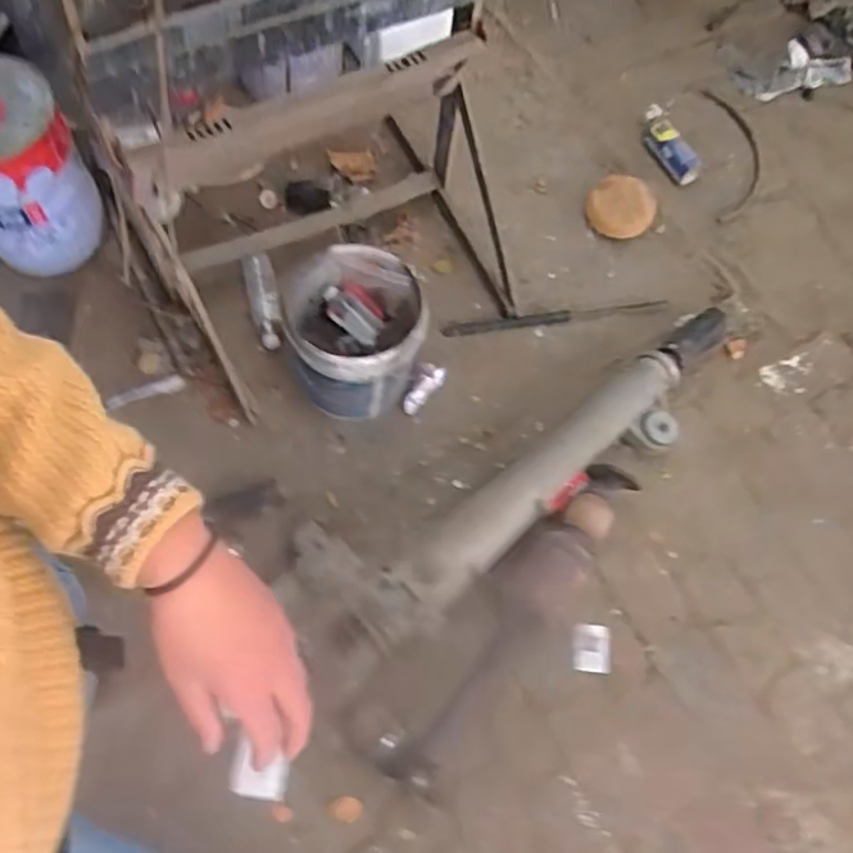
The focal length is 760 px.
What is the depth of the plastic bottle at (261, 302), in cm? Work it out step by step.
Edge pixels: (255, 254), (271, 351)
Actual size ≈ 21.1 cm
Size in pixels = √((271 − 255)² + (351 − 254)²) = 98 px
Depth = focal length × actual size / size in pixels = 760 × 21.1 / 98 = 163.6 cm
